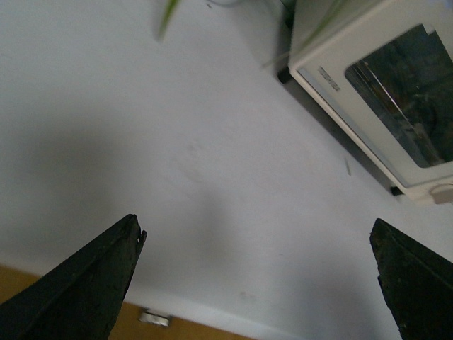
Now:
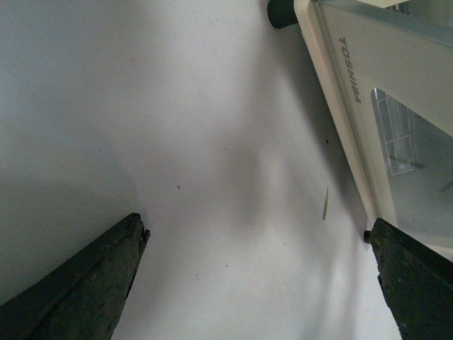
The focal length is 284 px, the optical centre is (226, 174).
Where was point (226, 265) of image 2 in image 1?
[302, 192]
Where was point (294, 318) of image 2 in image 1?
[354, 233]
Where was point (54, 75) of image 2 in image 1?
[228, 124]
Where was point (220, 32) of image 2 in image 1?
[263, 94]
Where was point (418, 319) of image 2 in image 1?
on the gripper
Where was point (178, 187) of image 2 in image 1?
[271, 156]
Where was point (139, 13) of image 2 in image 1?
[239, 98]
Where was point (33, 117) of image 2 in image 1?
[228, 137]
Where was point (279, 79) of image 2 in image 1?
[293, 105]
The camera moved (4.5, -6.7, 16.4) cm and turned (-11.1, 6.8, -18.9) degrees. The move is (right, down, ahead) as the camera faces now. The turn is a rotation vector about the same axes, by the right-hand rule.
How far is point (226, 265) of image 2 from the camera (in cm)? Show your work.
Same point in image 1: (302, 192)
Lens distortion: small
Corrected for the turn = (302, 192) rotated by (11.1, -6.8, 18.9) degrees = (267, 156)
Parallax in y = 156 − 265 = -109 px
Pixels from centre = 156 − 174 = -18 px
Depth = (focal length × move down − pixels from centre × move ahead) / parallax = (284 × (-6.7) − (-18) × 16.4) / (-109) = (-1902.8 − (-295.2)) / (-109) = -1607.6 / (-109) = 14.7 cm
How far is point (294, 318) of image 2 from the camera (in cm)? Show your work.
Same point in image 1: (354, 233)
Lens distortion: small
Corrected for the turn = (354, 233) rotated by (11.1, -6.8, 18.9) degrees = (297, 207)
Parallax in y = 207 − 318 = -111 px
Pixels from centre = 207 − 174 = 33 px
Depth = (focal length × move down − pixels from centre × move ahead) / parallax = (284 × (-6.7) − 33 × 16.4) / (-111) = (-1902.8 − 541.2) / (-111) = -2444 / (-111) = 22.0 cm
